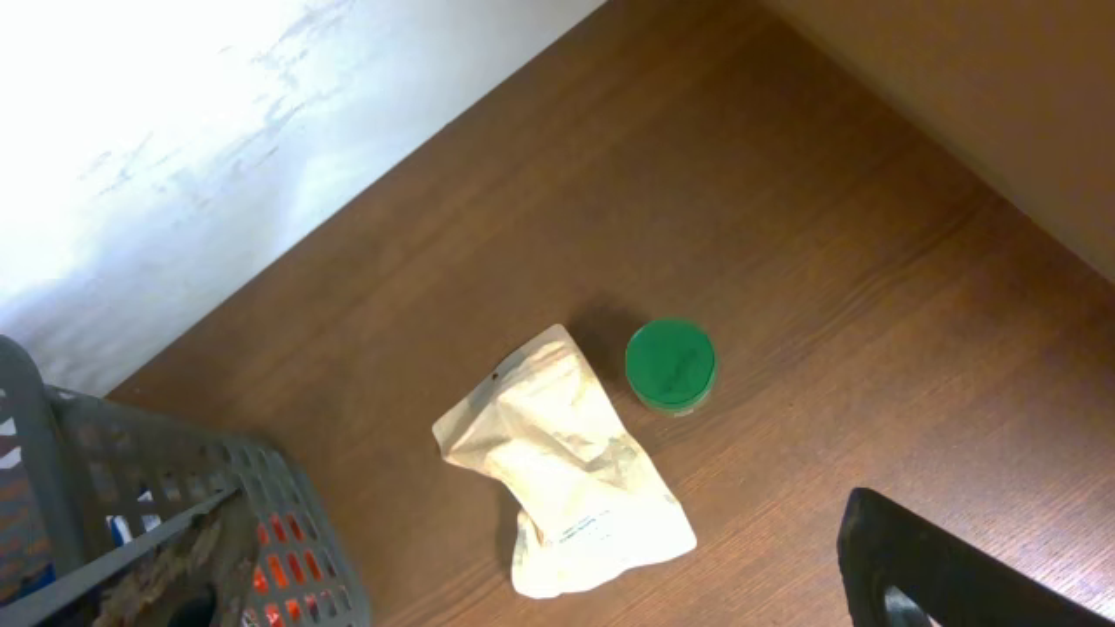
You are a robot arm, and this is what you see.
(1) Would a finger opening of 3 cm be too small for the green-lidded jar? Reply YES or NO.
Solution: YES
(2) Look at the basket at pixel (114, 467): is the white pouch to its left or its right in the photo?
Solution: right
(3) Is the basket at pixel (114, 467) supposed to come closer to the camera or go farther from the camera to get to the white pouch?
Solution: farther
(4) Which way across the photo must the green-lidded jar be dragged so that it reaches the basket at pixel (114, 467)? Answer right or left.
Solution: left
